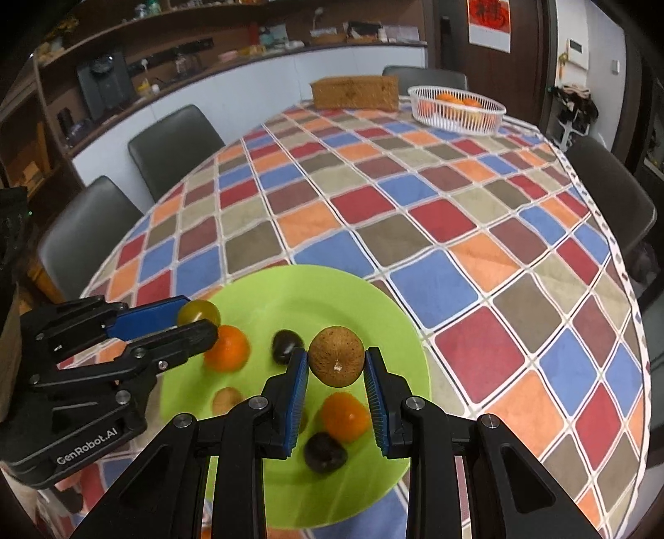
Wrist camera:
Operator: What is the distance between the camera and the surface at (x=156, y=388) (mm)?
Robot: ~195 mm
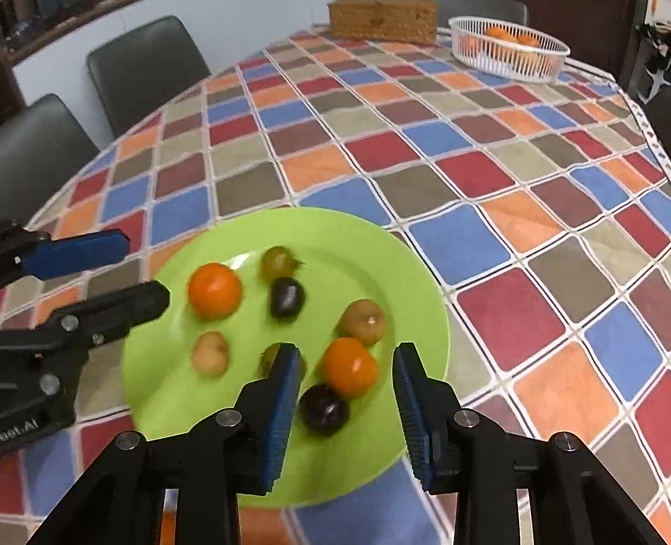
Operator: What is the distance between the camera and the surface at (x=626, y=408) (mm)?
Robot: ~168 mm
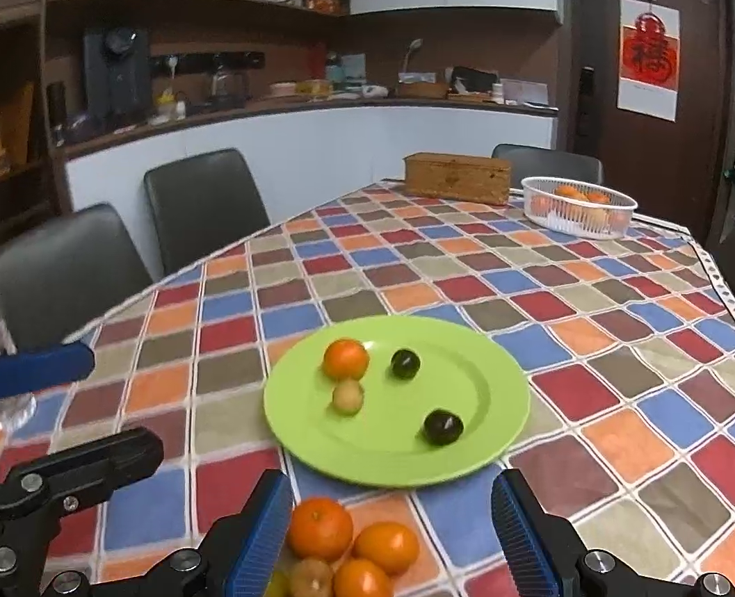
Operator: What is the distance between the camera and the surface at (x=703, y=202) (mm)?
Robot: ~1811 mm
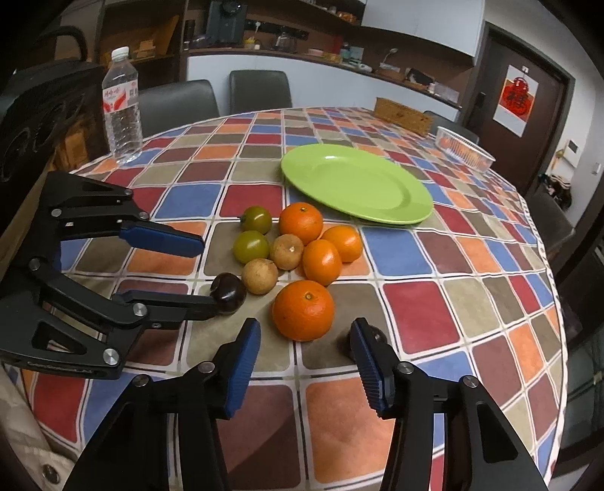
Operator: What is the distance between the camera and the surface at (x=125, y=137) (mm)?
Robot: ~269 mm
